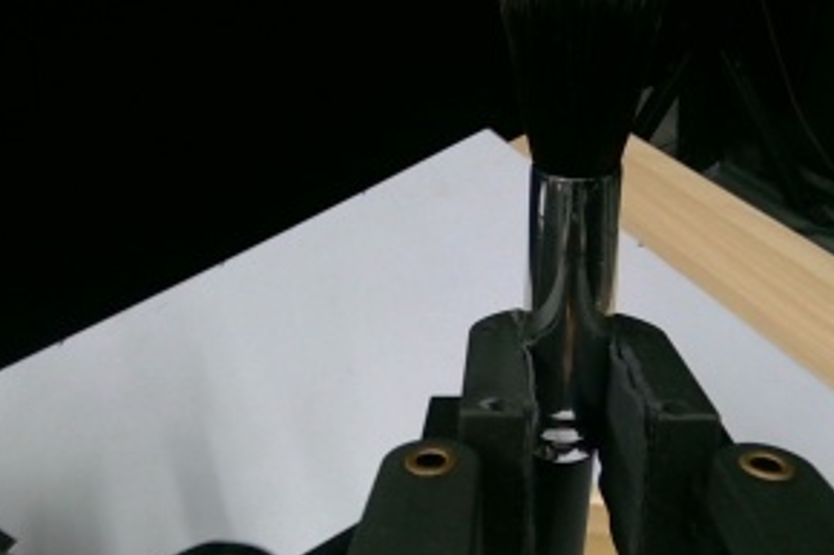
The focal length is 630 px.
Q1. From the camera's own point of view, is the metal ferrule toward its right or left?
A1. right

Q2. Dragging the metal ferrule to the right in the image: toward the centre or away from the centre?
A2. away from the centre

